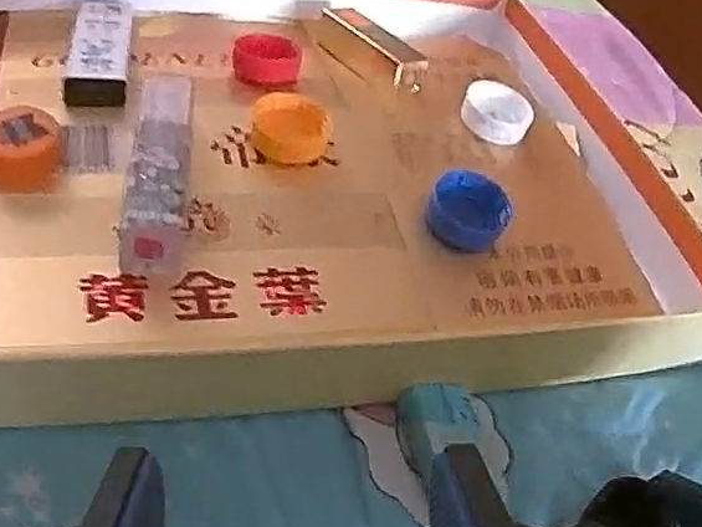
What's the camera depth reading for the blue cap at (471, 210)?
27.4 centimeters
I'm curious how wide the blue cap at (471, 210) is.
3.0 centimeters
Looking at this photo, what's the depth of the white cap at (498, 114)?
31.7 centimeters
At what distance from the camera does the red cap at (264, 59) appear?
32.8 centimeters
Estimate the distance that separates the white cap at (498, 114) and the red cap at (264, 59).
10.5 centimeters
